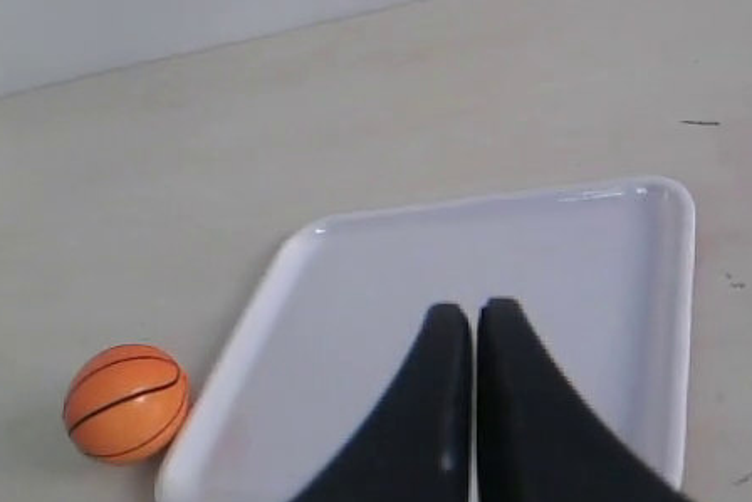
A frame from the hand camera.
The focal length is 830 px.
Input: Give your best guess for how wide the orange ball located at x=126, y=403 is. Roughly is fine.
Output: 6 centimetres
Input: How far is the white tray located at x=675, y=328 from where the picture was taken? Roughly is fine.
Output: 36 centimetres
